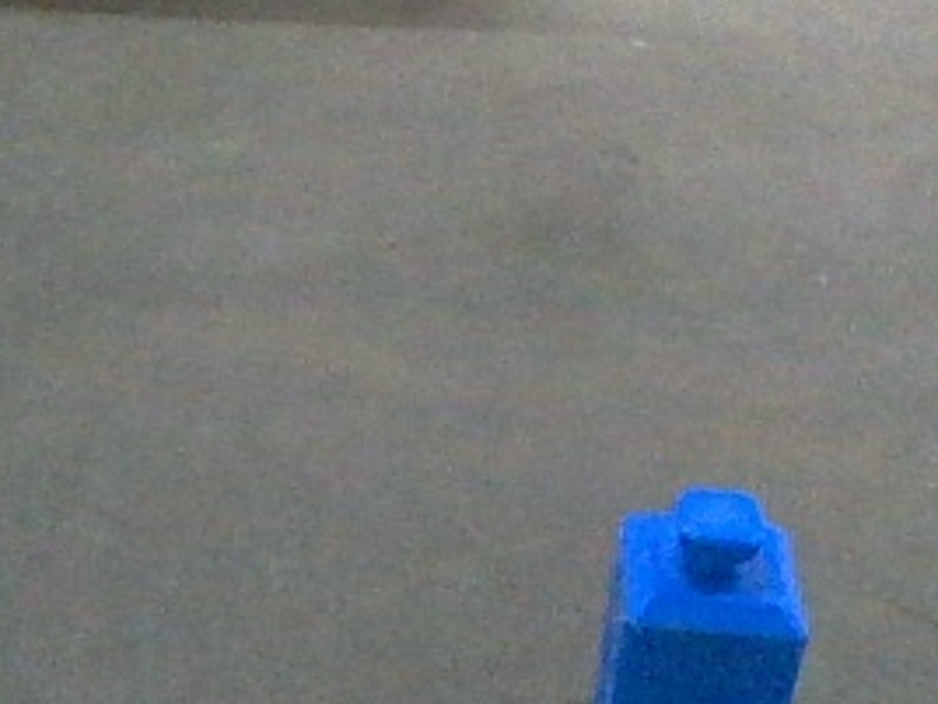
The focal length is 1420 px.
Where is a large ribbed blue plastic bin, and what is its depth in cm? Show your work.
Location: (705, 646)
Edges: (603, 643), (798, 667)
Size in pixels = sqrt((798 - 603)^2 + (667 - 643)^2) = 196 px
True size: about 4.9 cm
Depth = focal length * true size / size in pixels = 1420 * 4.9 / 196 = 35.5 cm
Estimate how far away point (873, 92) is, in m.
0.97
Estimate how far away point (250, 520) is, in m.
0.50
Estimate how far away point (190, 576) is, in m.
0.47
